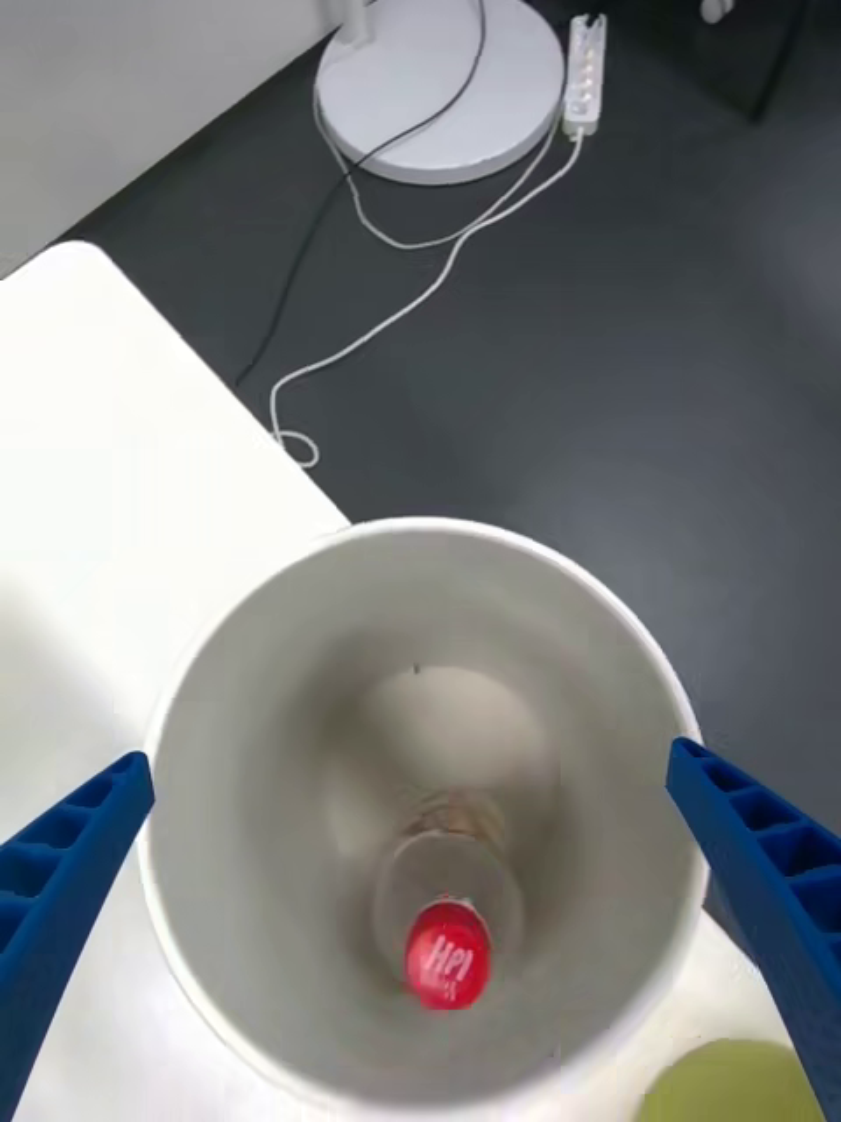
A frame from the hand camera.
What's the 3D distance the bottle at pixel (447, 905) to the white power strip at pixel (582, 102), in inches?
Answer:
Approx. 70.1 inches
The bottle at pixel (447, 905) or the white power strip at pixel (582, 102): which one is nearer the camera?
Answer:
The bottle
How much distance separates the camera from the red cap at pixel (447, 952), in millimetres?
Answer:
Approx. 233 millimetres
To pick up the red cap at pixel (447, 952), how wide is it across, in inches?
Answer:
Approx. 1.1 inches
